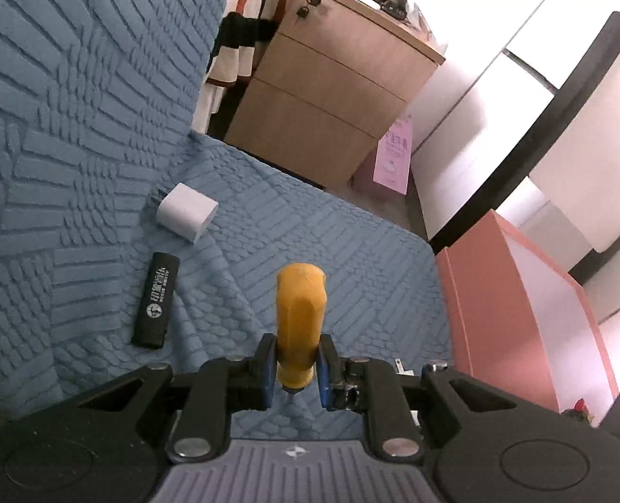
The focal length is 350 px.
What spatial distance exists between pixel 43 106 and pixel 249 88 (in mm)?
883

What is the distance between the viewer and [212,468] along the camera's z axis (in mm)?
52

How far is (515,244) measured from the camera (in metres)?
0.45

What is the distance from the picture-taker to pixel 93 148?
180 mm

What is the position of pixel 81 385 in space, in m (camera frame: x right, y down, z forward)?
(-0.150, 0.088, 0.185)

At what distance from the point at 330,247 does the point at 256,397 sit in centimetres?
31.1

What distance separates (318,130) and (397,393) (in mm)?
996

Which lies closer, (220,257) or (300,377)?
(300,377)

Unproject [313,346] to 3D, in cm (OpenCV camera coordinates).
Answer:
(0.1, 3.6, 13.0)

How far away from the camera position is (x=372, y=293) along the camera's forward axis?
38.6 cm

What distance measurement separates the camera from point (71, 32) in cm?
10.8

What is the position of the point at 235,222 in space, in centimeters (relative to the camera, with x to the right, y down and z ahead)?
(-7.5, -3.0, 35.5)

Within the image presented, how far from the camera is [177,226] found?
301 mm

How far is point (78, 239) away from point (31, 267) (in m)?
0.05

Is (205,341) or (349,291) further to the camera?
(349,291)

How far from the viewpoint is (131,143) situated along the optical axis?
23.5 centimetres

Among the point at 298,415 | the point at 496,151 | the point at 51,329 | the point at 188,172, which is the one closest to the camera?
the point at 51,329

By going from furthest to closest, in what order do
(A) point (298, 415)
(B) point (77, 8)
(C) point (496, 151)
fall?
1. (C) point (496, 151)
2. (A) point (298, 415)
3. (B) point (77, 8)

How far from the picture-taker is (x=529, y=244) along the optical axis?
1.495 ft

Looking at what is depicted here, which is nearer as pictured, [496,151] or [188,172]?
[188,172]

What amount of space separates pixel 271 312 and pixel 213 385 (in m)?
0.23

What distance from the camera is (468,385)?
0.08 metres

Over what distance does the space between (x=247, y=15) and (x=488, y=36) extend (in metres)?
0.99
